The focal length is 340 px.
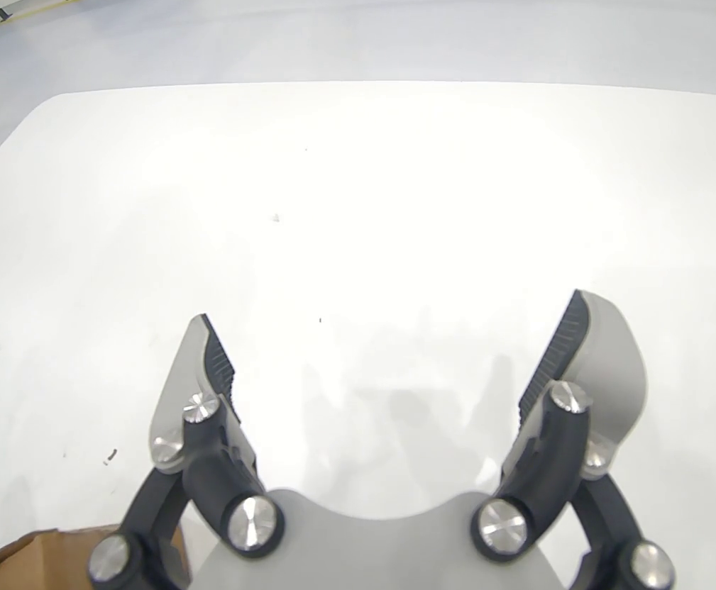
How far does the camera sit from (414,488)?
183mm

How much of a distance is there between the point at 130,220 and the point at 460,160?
0.317 metres

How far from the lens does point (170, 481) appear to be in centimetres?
8.2

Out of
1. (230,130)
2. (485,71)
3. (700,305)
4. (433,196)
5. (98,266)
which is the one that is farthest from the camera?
(485,71)

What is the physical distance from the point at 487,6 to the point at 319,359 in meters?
2.031

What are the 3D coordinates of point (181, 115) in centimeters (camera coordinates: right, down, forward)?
(-21.0, -21.7, 40.1)

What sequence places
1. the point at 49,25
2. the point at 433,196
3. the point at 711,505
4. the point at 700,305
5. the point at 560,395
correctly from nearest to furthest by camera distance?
the point at 560,395 < the point at 711,505 < the point at 700,305 < the point at 433,196 < the point at 49,25

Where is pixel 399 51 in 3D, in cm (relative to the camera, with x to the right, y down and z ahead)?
(20.1, -112.0, 150.5)

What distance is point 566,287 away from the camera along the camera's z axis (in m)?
0.215

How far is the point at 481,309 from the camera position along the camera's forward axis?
220 mm

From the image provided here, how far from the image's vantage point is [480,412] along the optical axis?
193 mm

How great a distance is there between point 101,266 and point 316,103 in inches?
10.52

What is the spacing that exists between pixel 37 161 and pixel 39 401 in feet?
1.149

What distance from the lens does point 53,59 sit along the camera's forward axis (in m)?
2.484

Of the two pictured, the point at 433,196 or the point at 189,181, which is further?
the point at 189,181

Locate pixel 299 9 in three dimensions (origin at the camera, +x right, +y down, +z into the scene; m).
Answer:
(-0.334, -1.657, 1.892)

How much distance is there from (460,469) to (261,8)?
8.746ft

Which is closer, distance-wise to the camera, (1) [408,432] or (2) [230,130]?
(1) [408,432]

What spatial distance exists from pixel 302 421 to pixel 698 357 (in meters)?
0.235

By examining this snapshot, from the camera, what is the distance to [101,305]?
0.291 m

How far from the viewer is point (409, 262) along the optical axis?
24.7 centimetres

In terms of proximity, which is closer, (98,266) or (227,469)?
(227,469)

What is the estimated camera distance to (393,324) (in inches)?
8.96
